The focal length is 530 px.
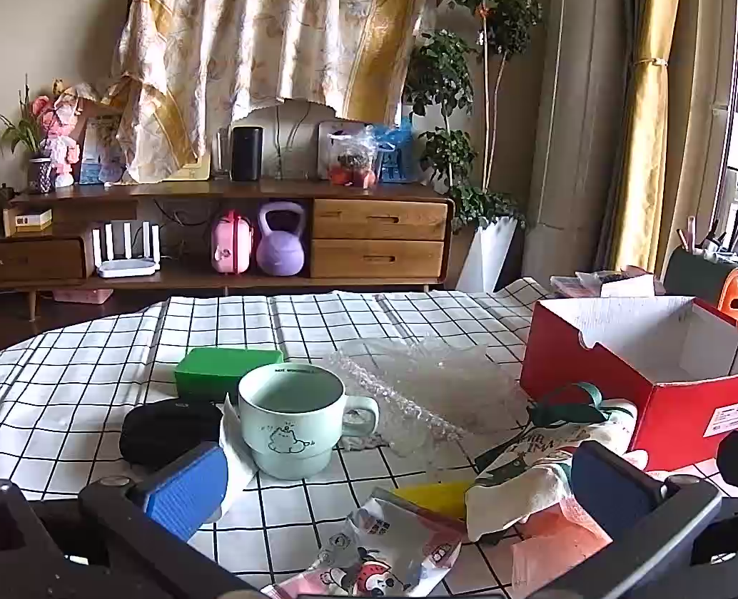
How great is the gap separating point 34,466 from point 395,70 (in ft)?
6.176

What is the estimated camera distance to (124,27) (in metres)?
1.620

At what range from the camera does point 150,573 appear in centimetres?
6.8

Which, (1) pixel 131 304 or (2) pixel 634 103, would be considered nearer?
(2) pixel 634 103

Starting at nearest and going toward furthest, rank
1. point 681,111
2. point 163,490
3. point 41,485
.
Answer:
point 163,490 < point 41,485 < point 681,111

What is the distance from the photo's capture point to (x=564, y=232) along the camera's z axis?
2005mm

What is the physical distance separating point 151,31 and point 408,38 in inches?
38.15

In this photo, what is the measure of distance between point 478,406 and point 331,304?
0.330m

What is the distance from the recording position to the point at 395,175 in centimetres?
217.4

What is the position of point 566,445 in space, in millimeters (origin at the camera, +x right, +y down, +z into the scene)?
(141, 104, 356)

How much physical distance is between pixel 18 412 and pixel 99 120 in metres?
1.743

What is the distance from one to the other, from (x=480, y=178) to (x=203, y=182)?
108.7 cm

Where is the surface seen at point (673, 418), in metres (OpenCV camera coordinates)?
(0.268, 0.104, 0.410)

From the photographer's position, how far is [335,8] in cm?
179.9

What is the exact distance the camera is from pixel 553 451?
35.3 centimetres

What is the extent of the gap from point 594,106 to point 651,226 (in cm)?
50.5

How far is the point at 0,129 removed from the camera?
5.752ft

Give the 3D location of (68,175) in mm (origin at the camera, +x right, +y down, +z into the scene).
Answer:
(-1190, -497, 1838)

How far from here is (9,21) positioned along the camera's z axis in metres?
1.614

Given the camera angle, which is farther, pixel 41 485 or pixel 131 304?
pixel 131 304

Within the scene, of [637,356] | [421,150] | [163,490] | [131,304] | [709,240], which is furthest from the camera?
[421,150]

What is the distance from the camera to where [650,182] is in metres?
1.749

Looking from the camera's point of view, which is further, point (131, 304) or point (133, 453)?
point (131, 304)
